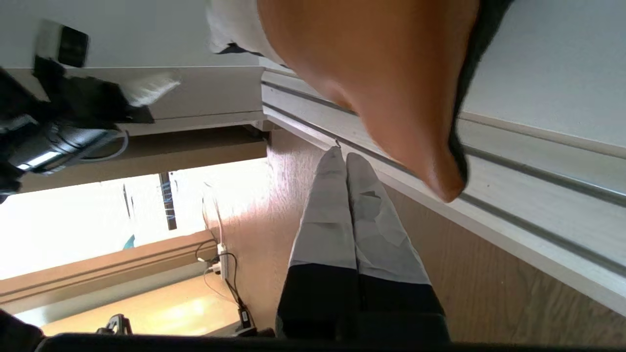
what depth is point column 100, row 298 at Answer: Around 146.0 centimeters
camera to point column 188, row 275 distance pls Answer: Around 162.3 centimeters
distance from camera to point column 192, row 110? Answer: Around 57.9 centimeters
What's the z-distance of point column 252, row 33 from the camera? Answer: Around 29.5 centimeters
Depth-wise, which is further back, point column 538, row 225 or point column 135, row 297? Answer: Point column 135, row 297
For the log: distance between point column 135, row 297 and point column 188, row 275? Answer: Around 25.3 centimeters
